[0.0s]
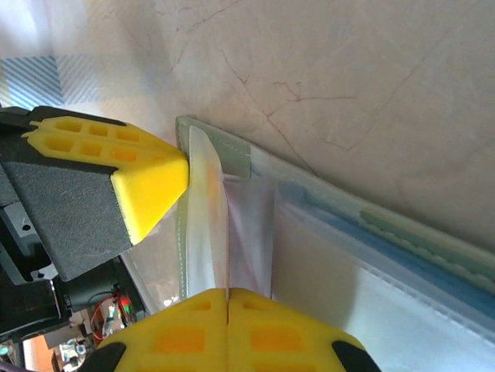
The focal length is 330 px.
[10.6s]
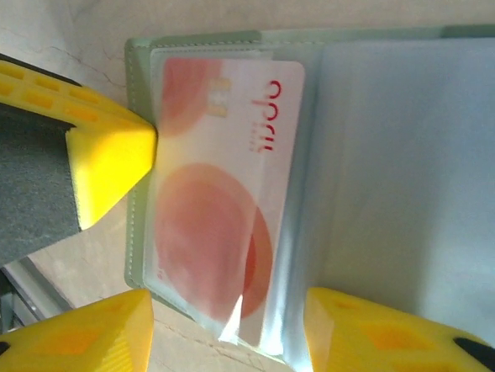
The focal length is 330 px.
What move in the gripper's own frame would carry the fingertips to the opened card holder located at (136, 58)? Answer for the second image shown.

1.4 inches to the left, 2.3 inches up, 2.7 inches forward

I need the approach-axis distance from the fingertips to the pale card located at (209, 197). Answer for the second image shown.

about 1.1 inches

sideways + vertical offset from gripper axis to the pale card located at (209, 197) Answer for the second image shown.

0.2 inches to the left, 0.8 inches up

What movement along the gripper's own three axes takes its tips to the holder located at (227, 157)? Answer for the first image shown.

0.0 inches to the right, 1.1 inches up, 1.6 inches forward

